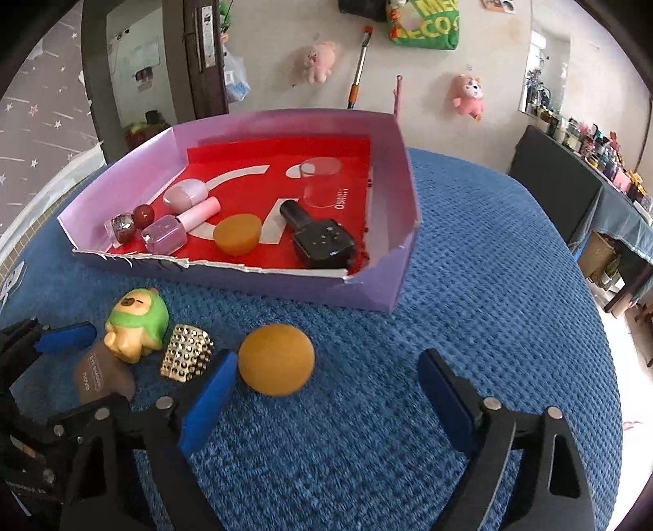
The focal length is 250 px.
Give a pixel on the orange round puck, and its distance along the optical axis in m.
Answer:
(276,360), 0.113 m

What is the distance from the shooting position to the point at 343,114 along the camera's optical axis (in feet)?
0.787

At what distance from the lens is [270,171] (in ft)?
0.877

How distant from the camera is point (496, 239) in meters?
0.197

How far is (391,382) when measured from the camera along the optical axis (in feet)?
0.394

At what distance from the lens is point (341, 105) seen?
1.044m

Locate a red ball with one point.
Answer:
(144, 216)

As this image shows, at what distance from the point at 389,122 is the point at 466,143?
121.9 centimetres

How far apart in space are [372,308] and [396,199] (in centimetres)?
8.0

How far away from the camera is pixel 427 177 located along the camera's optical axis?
27.0 cm

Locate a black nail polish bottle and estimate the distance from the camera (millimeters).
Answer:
(318, 239), 158 millimeters

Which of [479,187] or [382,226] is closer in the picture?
[382,226]

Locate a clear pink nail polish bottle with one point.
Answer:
(180, 229)

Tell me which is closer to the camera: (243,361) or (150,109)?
(243,361)

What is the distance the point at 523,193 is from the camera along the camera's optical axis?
27.5 centimetres

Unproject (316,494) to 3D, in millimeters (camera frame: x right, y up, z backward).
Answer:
(-5, -96, -84)

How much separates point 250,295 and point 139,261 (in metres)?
0.082

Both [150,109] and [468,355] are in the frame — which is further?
[150,109]

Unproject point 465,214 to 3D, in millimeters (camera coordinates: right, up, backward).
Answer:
(141, 70, -220)

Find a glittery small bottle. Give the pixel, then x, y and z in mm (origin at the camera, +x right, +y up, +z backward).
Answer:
(123, 227), at (-200, 55, -180)

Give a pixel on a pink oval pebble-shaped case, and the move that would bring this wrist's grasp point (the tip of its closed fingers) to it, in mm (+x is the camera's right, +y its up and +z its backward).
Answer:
(186, 195), offset (-138, 122, -76)

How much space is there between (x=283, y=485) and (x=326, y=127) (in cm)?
32.3

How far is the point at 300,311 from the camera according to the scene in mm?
149
